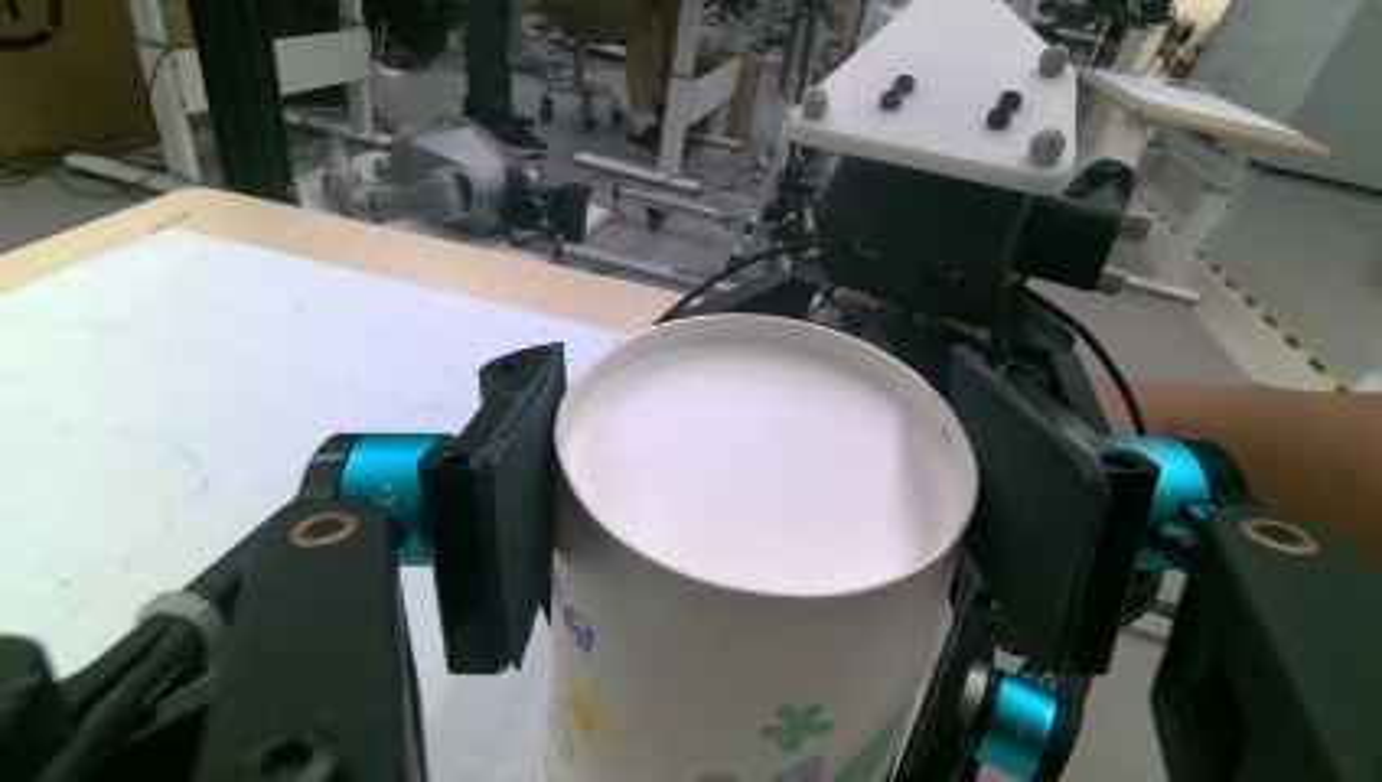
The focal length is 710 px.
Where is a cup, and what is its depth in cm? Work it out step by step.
Pixel: (770, 477)
Opposite edges: (560, 544), (954, 561)
Apparent size = √((954 − 560)² + (561 − 544)²) = 394 px
Actual size ≈ 4.5 cm
Distance = focal length × actual size ÷ apparent size = 710 × 4.5 ÷ 394 = 8.1 cm
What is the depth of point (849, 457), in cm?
9.1
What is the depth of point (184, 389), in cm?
35.4
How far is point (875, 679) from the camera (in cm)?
7.8
